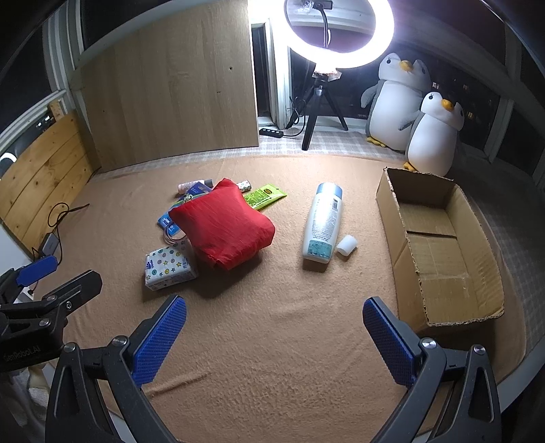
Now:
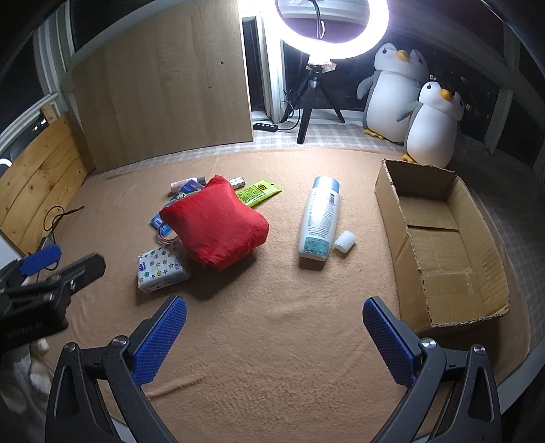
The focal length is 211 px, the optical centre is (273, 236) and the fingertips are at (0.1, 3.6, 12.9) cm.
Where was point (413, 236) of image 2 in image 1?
[411, 241]
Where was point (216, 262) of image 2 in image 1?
[224, 262]
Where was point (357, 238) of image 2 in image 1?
[358, 242]
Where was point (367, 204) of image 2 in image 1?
[368, 210]
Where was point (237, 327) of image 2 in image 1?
[242, 325]
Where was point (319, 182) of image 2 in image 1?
[322, 188]
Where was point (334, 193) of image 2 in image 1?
[337, 198]
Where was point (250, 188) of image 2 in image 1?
[257, 192]
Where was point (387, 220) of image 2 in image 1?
[387, 226]
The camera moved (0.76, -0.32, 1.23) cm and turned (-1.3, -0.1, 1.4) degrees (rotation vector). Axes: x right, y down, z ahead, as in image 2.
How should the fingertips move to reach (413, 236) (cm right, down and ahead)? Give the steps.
Same point in image 1: (411, 241)
Lens distortion: too large to triangulate
Depth ≈ 27.1 cm
Right of the camera ≈ 21.4 cm
Down from the camera ≈ 0.1 cm
Offset = (right, down, depth) − fingertips = (21.4, 0.1, 27.1) − (0.1, 3.6, 12.9) = (21.3, -3.5, 14.2) cm
Is that point where the fingertips would close? no
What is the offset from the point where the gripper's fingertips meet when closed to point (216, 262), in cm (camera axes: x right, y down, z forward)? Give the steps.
Same point in image 1: (224, 262)
Lens distortion: small
With the camera's turn undone = (224, 262) rotated by (1.3, 0.1, -1.4) degrees = (225, 258)
Parallax in x = 225 − 216 = 9 px, too small to triangulate
Depth ≈ 23.5 cm
Right of the camera ≈ -6.5 cm
Down from the camera ≈ 3.0 cm
Offset = (right, down, depth) − fingertips = (-6.5, 3.0, 23.5) − (0.1, 3.6, 12.9) = (-6.6, -0.6, 10.6) cm
Is that point where the fingertips would close? no
